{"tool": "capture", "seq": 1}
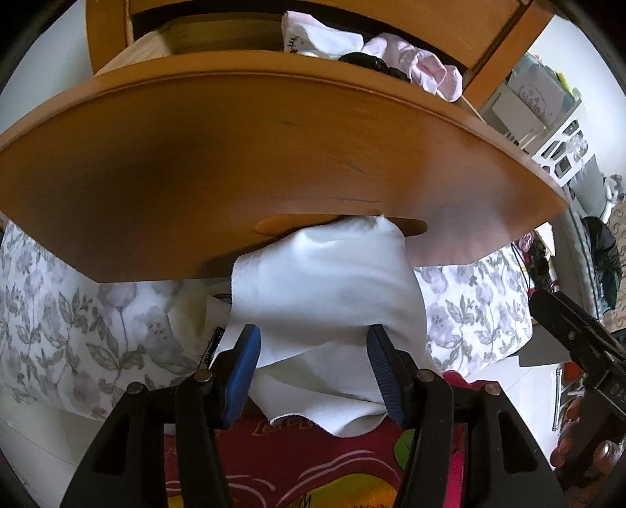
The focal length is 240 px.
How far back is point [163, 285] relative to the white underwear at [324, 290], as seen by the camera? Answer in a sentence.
The distance from the camera to point [163, 285] exceeds that to the white underwear at [324, 290] by 14.1 centimetres.
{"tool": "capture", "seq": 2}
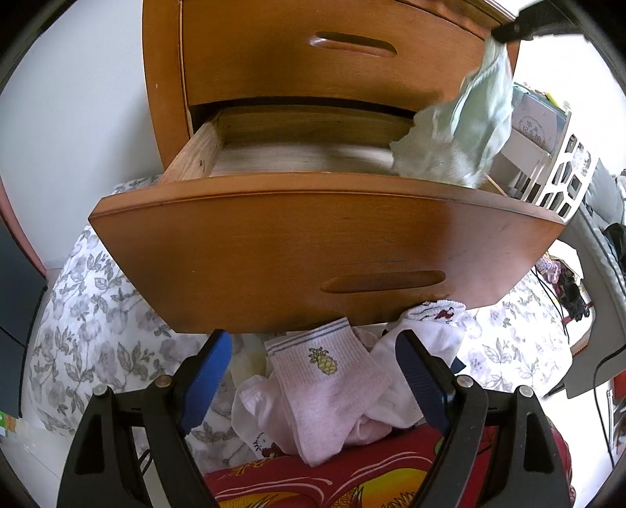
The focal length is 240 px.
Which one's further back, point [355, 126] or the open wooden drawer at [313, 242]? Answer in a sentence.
Of point [355, 126] and the open wooden drawer at [313, 242], the one farther from the camera is point [355, 126].
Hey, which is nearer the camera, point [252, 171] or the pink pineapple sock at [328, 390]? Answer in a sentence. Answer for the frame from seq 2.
Between the pink pineapple sock at [328, 390] and point [252, 171], the nearer to the camera turns out to be the pink pineapple sock at [328, 390].
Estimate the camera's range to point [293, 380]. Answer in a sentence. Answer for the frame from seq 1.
The depth of point [293, 380] is 13.3 centimetres.
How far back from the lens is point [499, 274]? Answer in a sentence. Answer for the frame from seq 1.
The estimated depth of point [499, 274] from the camera is 43.7 centimetres.
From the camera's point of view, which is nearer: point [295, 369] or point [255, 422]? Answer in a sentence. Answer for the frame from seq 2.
Between point [295, 369] and point [255, 422], the one closer to the camera is point [295, 369].
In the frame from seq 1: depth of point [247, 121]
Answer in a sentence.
From where the picture was taken, point [247, 121] is about 5.4 centimetres away.
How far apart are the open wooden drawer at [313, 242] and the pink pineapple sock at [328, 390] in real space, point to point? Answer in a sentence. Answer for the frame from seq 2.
From the open wooden drawer at [313, 242] to the pink pineapple sock at [328, 390] it is 11.1 centimetres.
